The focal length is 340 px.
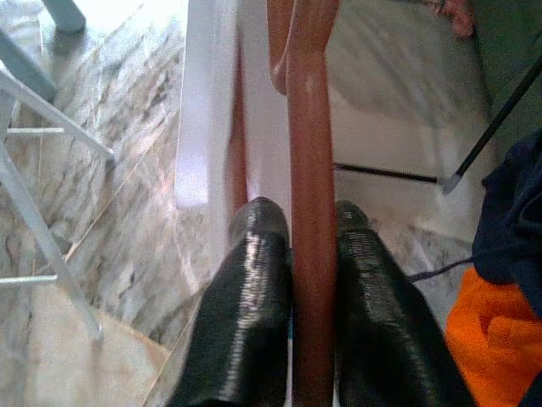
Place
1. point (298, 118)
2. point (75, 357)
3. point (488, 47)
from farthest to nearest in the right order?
point (488, 47), point (75, 357), point (298, 118)

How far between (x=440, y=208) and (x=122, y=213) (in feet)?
2.514

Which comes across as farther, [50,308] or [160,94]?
[160,94]

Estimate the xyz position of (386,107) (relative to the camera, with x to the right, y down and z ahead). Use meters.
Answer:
(0.308, -0.247, 0.916)

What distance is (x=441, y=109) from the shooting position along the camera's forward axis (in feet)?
3.020

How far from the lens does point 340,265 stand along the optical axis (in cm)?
6.6

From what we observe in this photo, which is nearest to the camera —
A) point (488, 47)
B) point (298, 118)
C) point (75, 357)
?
point (298, 118)

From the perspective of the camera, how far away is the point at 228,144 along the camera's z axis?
0.165m

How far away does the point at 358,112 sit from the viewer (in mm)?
907

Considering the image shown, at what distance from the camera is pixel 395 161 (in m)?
0.865

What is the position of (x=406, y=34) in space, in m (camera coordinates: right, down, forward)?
(0.401, -0.489, 1.011)

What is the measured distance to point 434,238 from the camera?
817mm

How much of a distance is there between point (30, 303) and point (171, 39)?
758mm

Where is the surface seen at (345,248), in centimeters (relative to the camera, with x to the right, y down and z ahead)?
(1.5, 1.0, 6.8)

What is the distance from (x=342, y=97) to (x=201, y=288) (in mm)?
607

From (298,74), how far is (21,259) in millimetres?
891

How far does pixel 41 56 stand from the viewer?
3.056ft

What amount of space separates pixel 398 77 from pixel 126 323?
0.918 m

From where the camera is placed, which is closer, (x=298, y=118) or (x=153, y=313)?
(x=298, y=118)

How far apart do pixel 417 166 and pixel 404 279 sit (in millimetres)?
877

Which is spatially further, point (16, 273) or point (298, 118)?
point (16, 273)

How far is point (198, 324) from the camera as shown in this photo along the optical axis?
57 millimetres

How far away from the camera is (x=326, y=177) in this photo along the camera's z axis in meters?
0.065
